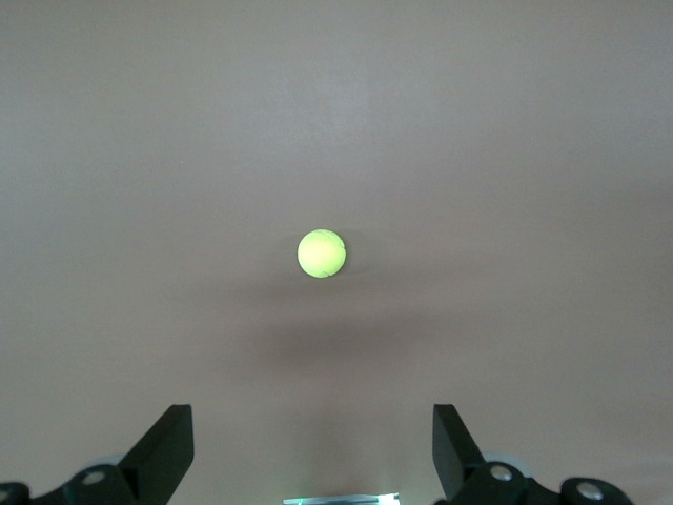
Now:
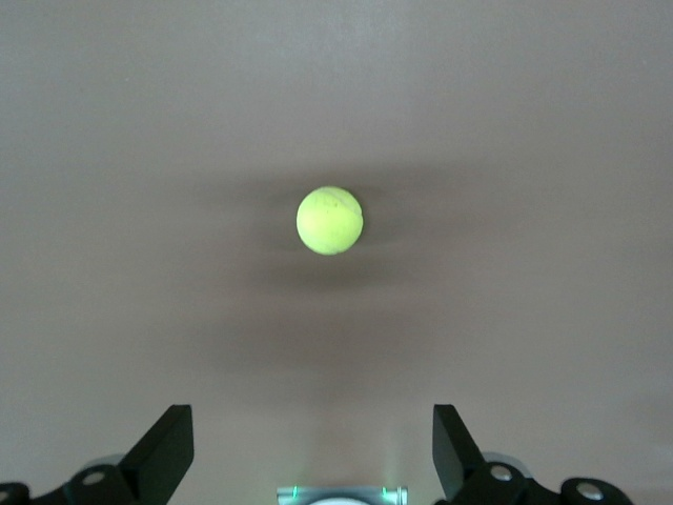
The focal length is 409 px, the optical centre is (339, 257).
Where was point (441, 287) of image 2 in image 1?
[409, 306]
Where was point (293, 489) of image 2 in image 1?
[299, 500]
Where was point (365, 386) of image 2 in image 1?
[355, 394]
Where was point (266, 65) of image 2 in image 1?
[276, 149]
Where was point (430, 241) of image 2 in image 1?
[398, 269]
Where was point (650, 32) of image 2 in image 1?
[531, 121]
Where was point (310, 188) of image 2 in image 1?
[307, 231]
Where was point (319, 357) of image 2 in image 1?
[316, 368]
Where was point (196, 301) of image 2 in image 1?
[220, 322]
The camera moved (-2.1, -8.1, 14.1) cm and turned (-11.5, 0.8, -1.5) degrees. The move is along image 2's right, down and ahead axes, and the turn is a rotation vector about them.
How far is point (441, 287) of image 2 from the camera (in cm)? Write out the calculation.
In image 1: (409, 306)
Lens distortion: small
Corrected for the turn = (409, 306) rotated by (11.5, -0.8, 1.5) degrees = (403, 225)
Disparity in y = 225 − 287 = -62 px
Pixels from centre = 225 − 257 = -32 px
Depth = (focal length × move down − pixels from centre × move ahead) / disparity = (409 × (-8.1) − (-32) × 14.1) / (-62) = (-3312.9 − (-451.2)) / (-62) = -2861.7 / (-62) = 46.2 cm
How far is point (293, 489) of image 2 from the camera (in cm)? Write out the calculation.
In image 1: (299, 500)
Lens distortion: small
Corrected for the turn = (299, 500) rotated by (11.5, -0.8, 1.5) degrees = (292, 399)
Disparity in y = 399 − 489 = -90 px
Pixels from centre = 399 − 257 = 142 px
Depth = (focal length × move down − pixels from centre × move ahead) / disparity = (409 × (-8.1) − 142 × 14.1) / (-90) = (-3312.9 − 2002.2) / (-90) = -5315.1 / (-90) = 59.1 cm
